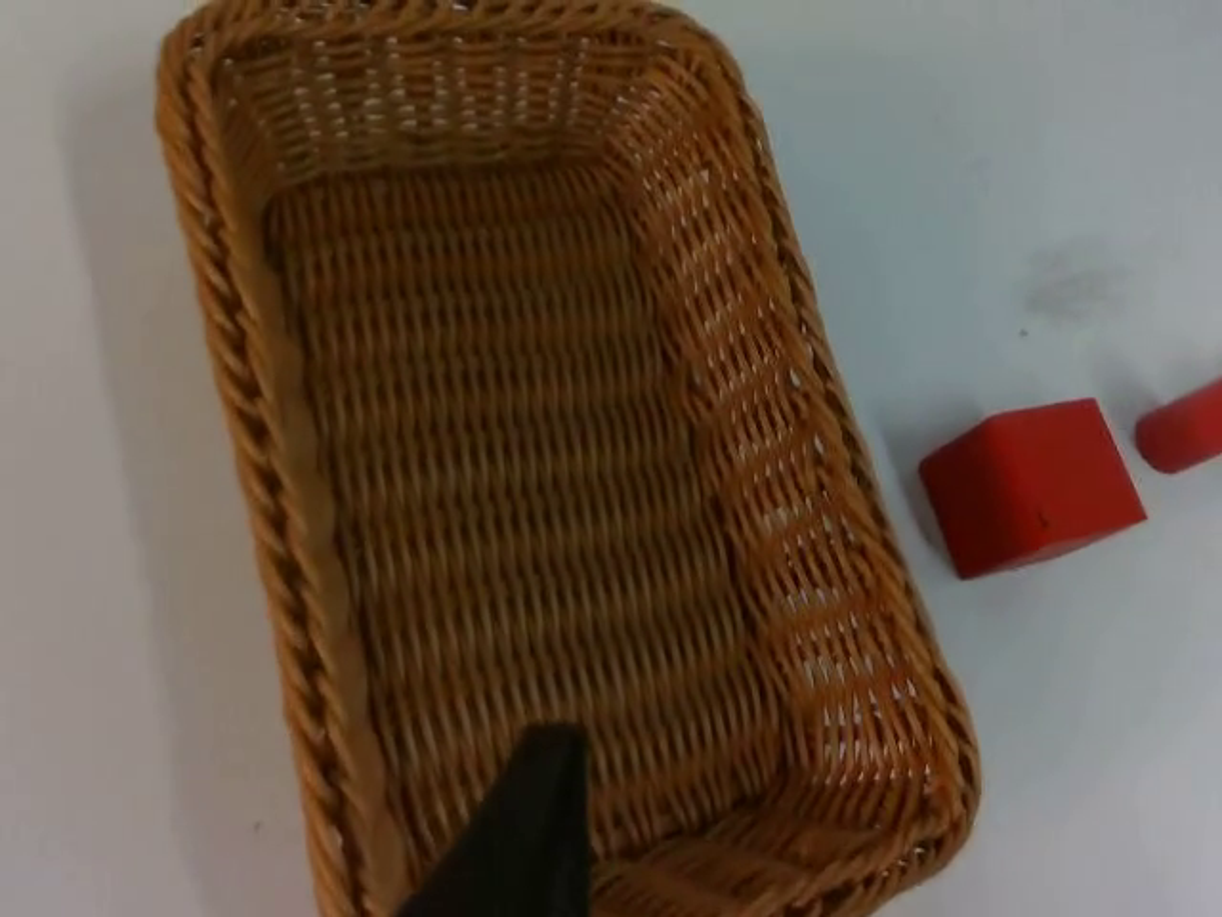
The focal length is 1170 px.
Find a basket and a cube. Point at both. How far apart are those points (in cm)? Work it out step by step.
Basket: pixel (558, 478), depth: about 37.2 cm
Cube: pixel (1033, 486), depth: about 39.7 cm
Difference across the image: about 15.9 cm
Depth difference = 39.7 - 37.2 = 2.5 cm
Straight-line distance = sqrt(difference across the image^2 + depth difference^2) = sqrt(15.9^2 + 2.5^2) = 16.1 cm
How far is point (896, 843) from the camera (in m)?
0.319
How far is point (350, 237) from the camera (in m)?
0.379
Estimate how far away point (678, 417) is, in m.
0.398
